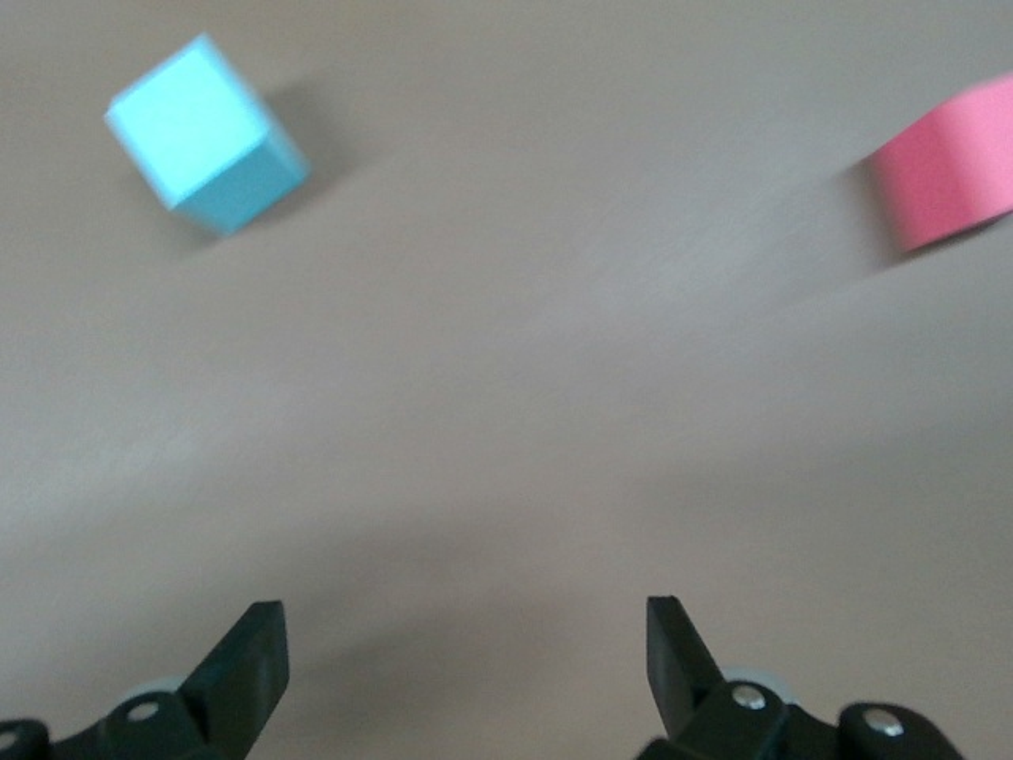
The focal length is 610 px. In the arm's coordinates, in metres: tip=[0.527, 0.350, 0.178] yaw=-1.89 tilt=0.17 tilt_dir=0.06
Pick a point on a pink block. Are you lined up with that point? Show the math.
Pink block: pixel (944, 170)
Where the gripper would land: (508, 501)
Offset right in the picture ≈ 0.226 m
Offset up in the picture ≈ 0.171 m
Picture right, in the arm's axes = (cos(yaw), sin(yaw)) = (cos(-1.89), sin(-1.89)) = (-0.314, -0.949)
Picture up, in the arm's axes = (-sin(yaw), cos(yaw)) = (0.949, -0.314)
Move = offset right × picture right + offset up × picture up = 0.226 × (-0.314, -0.949) + 0.171 × (0.949, -0.314) = (0.091, -0.268) m
Target = tip + move = (0.527, 0.350) + (0.091, -0.268) = (0.618, 0.082) m
Length of the move = √(0.091² + (-0.268)²) = 0.283 m
Lined up (within 0.02 m)? 0.283 ≥ 0.02, so no
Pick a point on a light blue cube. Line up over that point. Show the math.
Light blue cube: pixel (212, 151)
Where the gripper would land: (508, 501)
Offset right in the picture ≈ -0.142 m
Offset up in the picture ≈ 0.180 m
Picture right, in the arm's axes = (cos(yaw), sin(yaw)) = (cos(-1.89), sin(-1.89)) = (-0.314, -0.949)
Picture up, in the arm's axes = (-sin(yaw), cos(yaw)) = (0.949, -0.314)
Move = offset right × picture right + offset up × picture up = -0.142 × (-0.314, -0.949) + 0.180 × (0.949, -0.314) = (0.215, 0.078) m
Target = tip + move = (0.527, 0.350) + (0.215, 0.078) = (0.742, 0.428) m
Length of the move = √(0.215² + 0.078²) = 0.229 m
Already lined up (within 0.02 m)? 0.229 ≥ 0.02, so no
